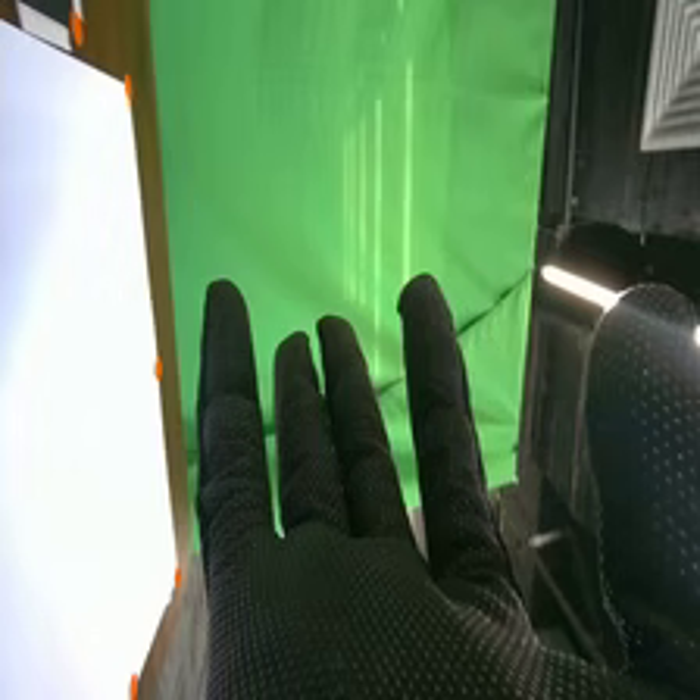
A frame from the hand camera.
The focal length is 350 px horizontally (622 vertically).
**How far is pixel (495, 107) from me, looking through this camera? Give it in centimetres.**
It's roughly 127.1 cm from the lens.

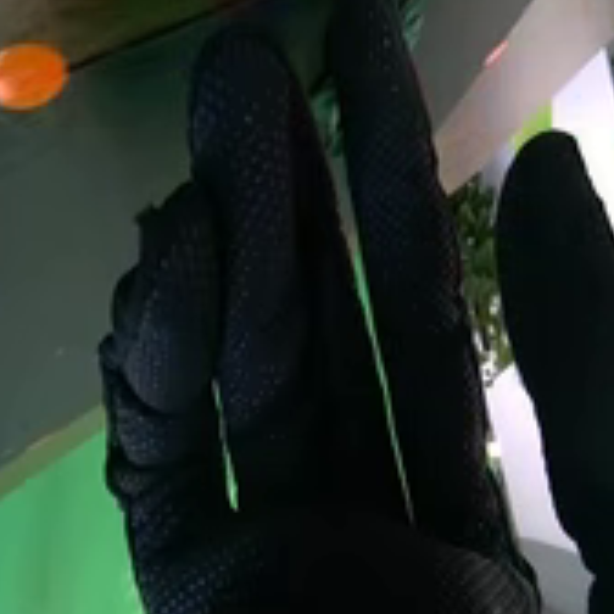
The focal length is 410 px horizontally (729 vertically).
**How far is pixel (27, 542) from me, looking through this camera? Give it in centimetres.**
It's roughly 115.8 cm from the lens.

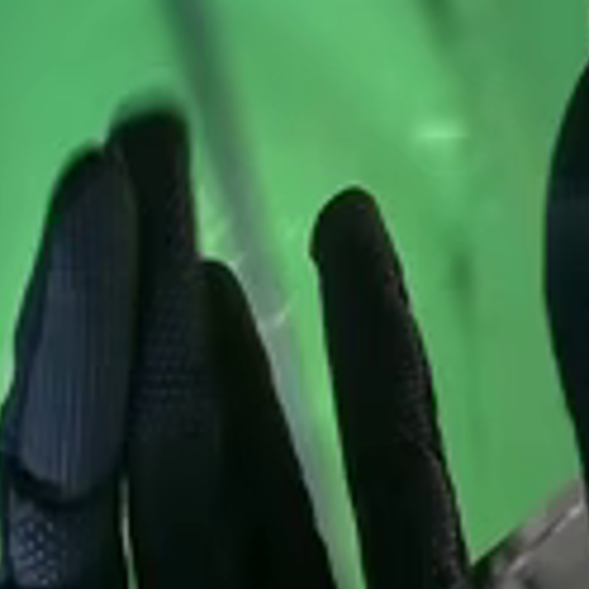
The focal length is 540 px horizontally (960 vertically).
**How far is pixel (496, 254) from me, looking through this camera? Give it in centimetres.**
It's roughly 129.4 cm from the lens.

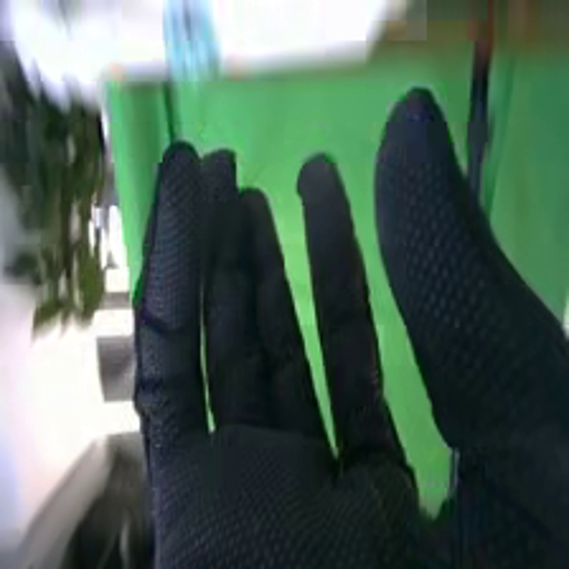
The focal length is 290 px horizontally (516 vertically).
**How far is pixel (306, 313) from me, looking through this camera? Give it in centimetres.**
It's roughly 128.0 cm from the lens.

